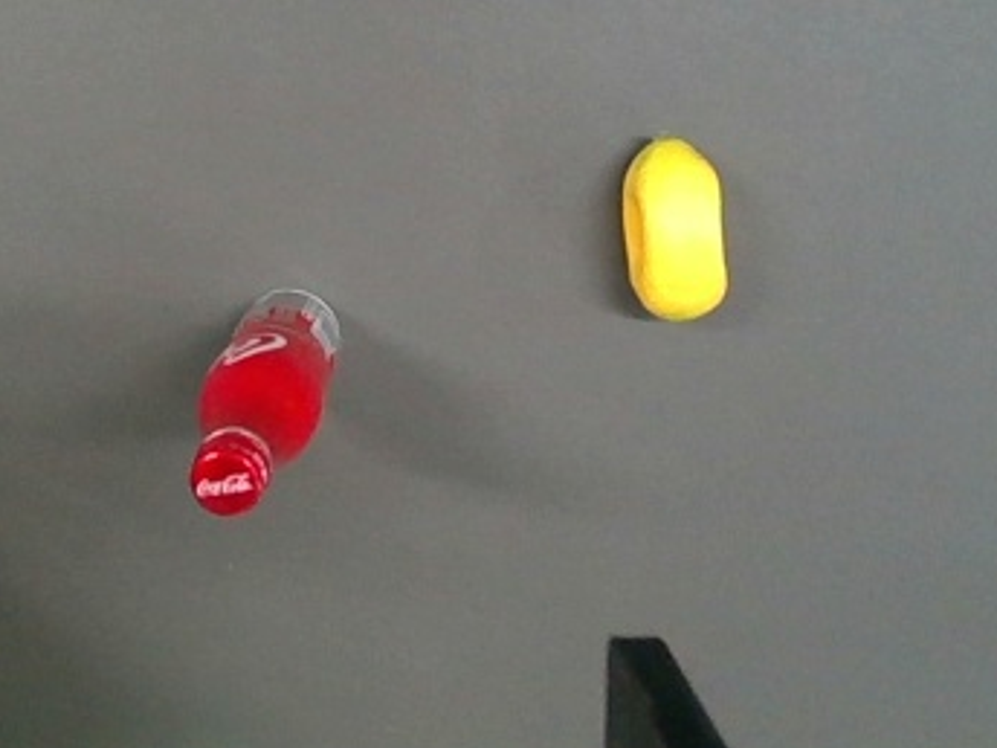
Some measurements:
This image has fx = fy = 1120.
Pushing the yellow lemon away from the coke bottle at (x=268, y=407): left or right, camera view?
right
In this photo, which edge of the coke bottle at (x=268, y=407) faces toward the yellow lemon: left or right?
right
